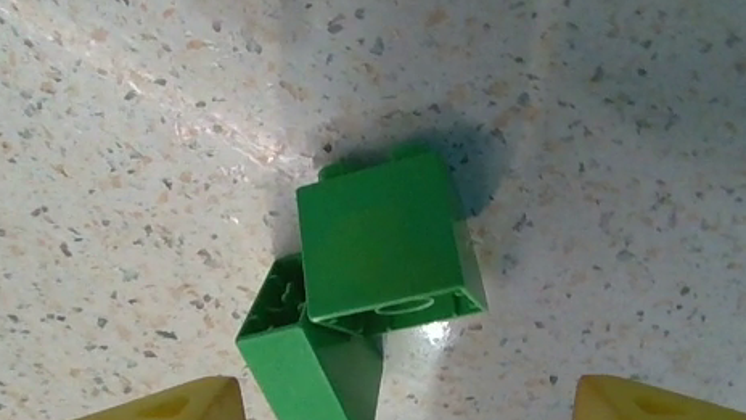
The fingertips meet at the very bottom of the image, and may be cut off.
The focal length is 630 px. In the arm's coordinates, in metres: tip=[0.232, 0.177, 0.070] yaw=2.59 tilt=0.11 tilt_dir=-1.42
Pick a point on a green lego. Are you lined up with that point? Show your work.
Green lego: pixel (319, 375)
Where the gripper would land: (417, 299)
Error right in the picture ≈ -0.021 m
Error up in the picture ≈ -0.020 m
Picture right, in the arm's axes = (cos(yaw), sin(yaw)) = (cos(2.59), sin(2.59)) = (-0.852, 0.524)
Picture up, in the arm's axes = (-sin(yaw), cos(yaw)) = (-0.524, -0.852)
Move = error right × picture right + error up × picture up = -0.021 × (-0.852, 0.524) + (-0.020) × (-0.524, -0.852) = (0.028, 0.006) m
Target = tip + move = (0.232, 0.177) + (0.028, 0.006) = (0.260, 0.183) m
Length of the move = √(0.028² + 0.006²) = 0.029 m
Lined up (within 0.02 m)? 0.029 ≥ 0.02, so no
